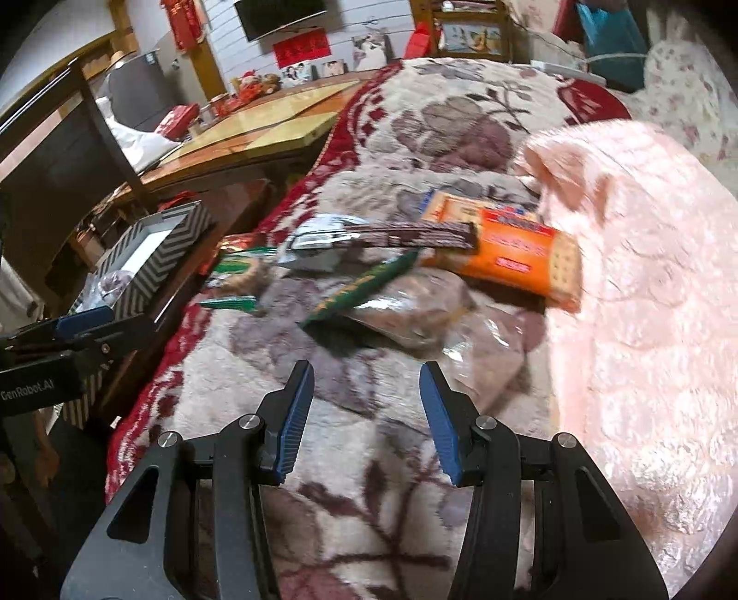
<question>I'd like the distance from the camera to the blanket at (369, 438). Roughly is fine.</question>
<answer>0.15 m</answer>
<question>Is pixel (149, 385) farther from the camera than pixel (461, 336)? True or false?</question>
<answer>true</answer>
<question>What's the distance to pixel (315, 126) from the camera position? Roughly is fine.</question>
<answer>0.49 m</answer>
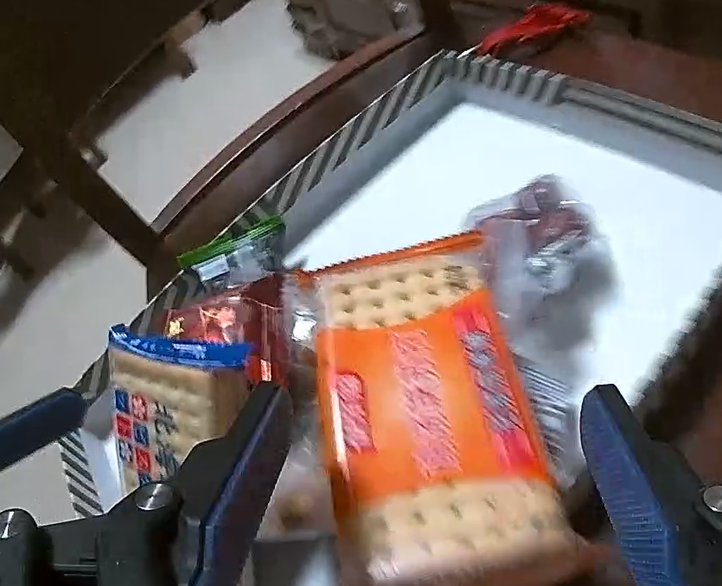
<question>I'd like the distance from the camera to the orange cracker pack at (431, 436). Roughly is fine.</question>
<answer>0.14 m</answer>
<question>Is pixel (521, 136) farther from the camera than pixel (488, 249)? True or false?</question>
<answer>true</answer>
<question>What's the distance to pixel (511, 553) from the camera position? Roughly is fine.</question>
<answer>0.11 m</answer>
